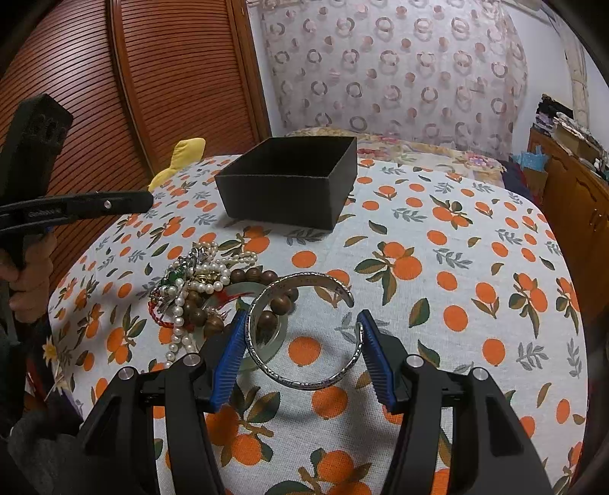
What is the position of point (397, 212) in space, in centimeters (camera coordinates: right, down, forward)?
(10.0, -4.7, 23.2)

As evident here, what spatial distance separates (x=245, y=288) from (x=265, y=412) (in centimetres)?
9.6

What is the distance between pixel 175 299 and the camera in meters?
0.15

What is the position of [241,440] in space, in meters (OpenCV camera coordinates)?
(-0.036, 0.107, 0.103)

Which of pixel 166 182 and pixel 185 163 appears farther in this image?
pixel 185 163

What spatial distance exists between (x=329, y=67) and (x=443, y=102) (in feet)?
3.30

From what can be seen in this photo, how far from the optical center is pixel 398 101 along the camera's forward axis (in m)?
1.51

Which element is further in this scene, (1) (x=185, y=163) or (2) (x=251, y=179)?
(1) (x=185, y=163)

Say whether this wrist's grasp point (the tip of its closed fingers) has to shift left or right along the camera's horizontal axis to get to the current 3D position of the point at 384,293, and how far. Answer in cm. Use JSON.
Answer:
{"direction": "right", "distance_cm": 5.9}

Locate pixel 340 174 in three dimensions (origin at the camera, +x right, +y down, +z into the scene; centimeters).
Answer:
(3.6, -8.0, 21.6)

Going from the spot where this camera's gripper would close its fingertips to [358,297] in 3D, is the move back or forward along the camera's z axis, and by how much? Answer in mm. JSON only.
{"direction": "forward", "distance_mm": 37}

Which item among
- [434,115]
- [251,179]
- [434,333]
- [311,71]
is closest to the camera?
[434,333]

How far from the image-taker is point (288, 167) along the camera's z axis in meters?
0.32

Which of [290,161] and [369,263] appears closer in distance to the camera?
[369,263]

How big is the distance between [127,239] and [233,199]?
7.89 inches

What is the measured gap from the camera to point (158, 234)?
0.27 metres

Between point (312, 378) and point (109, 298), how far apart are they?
24.3 cm

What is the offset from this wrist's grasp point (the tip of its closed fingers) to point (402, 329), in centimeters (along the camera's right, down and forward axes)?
(6.5, 1.2, 1.3)

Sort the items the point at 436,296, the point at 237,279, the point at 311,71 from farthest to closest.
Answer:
the point at 311,71 → the point at 237,279 → the point at 436,296

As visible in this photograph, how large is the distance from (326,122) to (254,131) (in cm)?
99.2

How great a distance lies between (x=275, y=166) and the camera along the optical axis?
12.77 inches

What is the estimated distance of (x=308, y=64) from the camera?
1.56 metres

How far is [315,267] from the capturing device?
0.19 meters

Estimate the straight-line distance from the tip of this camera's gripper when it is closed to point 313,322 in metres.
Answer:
0.03

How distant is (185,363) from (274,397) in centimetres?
7.3

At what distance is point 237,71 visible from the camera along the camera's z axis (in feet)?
3.14

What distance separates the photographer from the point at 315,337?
0.15 m
